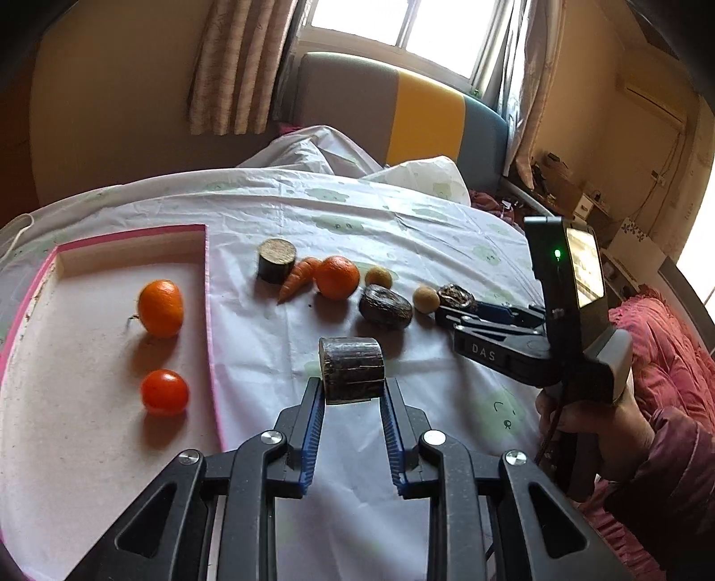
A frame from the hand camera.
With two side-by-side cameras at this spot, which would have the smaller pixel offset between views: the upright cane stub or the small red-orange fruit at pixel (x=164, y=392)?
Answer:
the upright cane stub
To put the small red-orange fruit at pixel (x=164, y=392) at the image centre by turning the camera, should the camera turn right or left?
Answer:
left
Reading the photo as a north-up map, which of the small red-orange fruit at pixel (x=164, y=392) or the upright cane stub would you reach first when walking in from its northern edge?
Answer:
the upright cane stub
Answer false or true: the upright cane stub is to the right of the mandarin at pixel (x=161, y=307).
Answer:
true
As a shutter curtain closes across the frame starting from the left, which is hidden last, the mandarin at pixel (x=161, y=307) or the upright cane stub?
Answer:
the upright cane stub
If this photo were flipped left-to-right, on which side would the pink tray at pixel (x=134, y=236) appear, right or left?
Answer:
right
